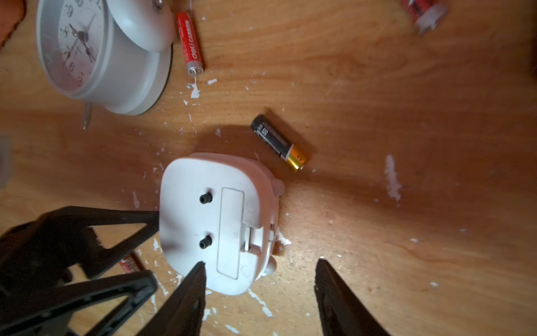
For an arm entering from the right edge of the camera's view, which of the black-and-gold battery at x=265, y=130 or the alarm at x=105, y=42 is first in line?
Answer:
The black-and-gold battery.
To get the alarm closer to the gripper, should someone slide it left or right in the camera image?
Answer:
Right.
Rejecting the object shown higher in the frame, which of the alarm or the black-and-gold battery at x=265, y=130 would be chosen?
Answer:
The black-and-gold battery.
